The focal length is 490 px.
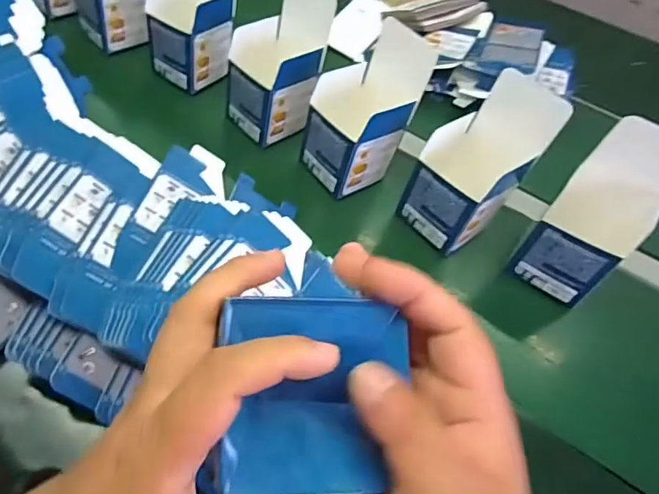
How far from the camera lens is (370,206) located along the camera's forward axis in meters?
0.667

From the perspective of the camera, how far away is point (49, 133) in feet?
1.483

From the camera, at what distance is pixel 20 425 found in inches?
15.15

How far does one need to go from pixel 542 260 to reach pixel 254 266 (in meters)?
0.428

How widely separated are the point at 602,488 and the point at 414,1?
2.524 ft

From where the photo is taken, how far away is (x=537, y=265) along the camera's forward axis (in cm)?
56.8

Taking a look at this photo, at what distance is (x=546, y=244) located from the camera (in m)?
0.544

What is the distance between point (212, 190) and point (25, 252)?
193mm

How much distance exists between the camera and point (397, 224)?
616 mm

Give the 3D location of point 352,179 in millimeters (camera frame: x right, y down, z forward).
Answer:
(23, -81, 585)

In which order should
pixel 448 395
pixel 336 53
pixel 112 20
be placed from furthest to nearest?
pixel 336 53 → pixel 112 20 → pixel 448 395

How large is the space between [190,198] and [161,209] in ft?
0.111

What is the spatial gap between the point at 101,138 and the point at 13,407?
0.875 ft

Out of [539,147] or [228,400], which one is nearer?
[228,400]

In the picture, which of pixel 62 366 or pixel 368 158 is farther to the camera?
pixel 368 158

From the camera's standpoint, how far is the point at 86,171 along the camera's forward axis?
0.443 metres

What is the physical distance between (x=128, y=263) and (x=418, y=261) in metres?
0.343

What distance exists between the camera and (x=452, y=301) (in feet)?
0.703

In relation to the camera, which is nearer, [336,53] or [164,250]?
[164,250]

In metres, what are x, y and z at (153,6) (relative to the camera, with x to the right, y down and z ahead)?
(-0.233, -0.319, 0.609)

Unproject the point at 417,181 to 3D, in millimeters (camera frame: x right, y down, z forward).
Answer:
(95, -75, 564)

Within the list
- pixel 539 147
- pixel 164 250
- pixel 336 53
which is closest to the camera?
pixel 164 250

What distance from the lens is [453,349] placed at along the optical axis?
0.214m
